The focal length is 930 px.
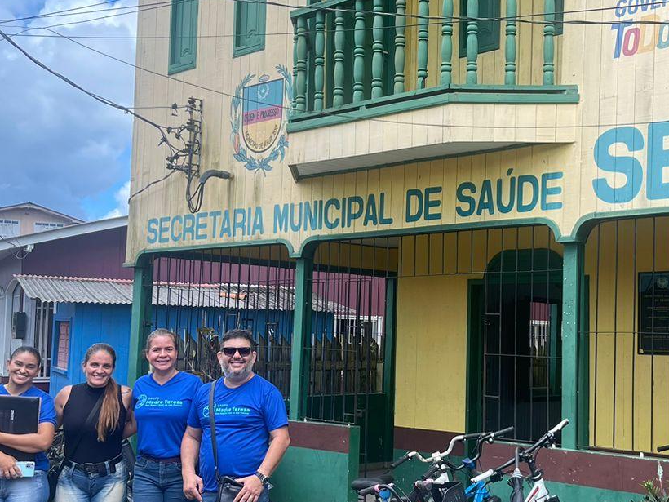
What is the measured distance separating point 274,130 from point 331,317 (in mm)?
3856

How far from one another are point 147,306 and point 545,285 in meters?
4.60

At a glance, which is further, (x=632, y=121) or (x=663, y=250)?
(x=663, y=250)

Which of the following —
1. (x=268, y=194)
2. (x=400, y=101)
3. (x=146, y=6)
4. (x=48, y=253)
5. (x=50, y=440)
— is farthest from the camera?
(x=48, y=253)

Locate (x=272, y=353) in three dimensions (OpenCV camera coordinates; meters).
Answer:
(-0.69, 1.17, 10.68)

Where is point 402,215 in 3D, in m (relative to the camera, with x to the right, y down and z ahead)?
(0.60, -0.31, 8.10)

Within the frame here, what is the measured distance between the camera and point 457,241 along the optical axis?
1014cm

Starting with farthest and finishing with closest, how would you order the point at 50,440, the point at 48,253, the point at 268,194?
the point at 48,253 > the point at 268,194 > the point at 50,440

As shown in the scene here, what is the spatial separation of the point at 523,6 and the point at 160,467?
17.4 ft

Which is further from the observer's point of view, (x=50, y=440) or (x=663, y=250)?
(x=663, y=250)

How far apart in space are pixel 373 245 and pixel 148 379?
12.6ft

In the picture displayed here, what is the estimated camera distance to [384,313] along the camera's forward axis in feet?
38.5

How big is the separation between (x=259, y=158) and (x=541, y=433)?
4.05 metres

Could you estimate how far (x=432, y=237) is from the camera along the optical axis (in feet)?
36.2

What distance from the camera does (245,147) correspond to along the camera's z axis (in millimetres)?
9735

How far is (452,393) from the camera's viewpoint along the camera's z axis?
34.4ft

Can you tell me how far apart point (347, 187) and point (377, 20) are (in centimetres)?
155

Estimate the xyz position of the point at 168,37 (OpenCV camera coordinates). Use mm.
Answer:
(-1873, -2434, 10972)

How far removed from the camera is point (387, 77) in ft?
27.9

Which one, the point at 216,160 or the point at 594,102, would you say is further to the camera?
the point at 216,160

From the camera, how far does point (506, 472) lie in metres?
5.51

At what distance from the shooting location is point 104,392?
6.05 m

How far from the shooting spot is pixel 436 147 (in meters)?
7.37
